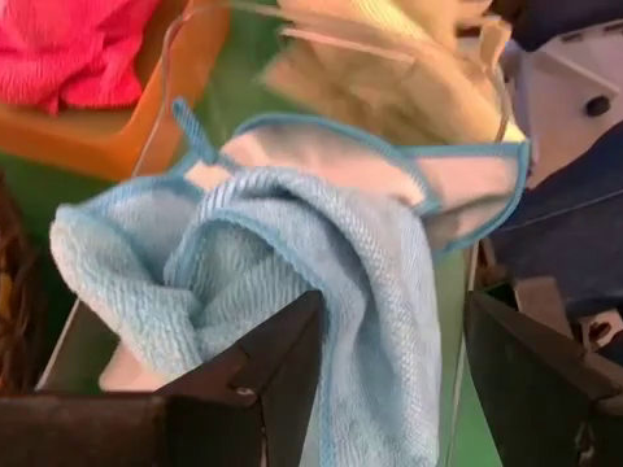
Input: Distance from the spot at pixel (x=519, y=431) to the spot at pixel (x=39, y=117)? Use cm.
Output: Around 35.1 cm.
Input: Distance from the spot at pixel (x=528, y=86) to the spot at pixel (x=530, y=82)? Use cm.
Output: Around 1.5 cm.
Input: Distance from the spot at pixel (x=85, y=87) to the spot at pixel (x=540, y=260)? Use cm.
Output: Around 46.9 cm.
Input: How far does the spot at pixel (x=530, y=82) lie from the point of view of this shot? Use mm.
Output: Around 1303 mm.
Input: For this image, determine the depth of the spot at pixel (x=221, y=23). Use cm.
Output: Around 31.6 cm.
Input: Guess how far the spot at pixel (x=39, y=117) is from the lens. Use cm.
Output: Around 31.1 cm.
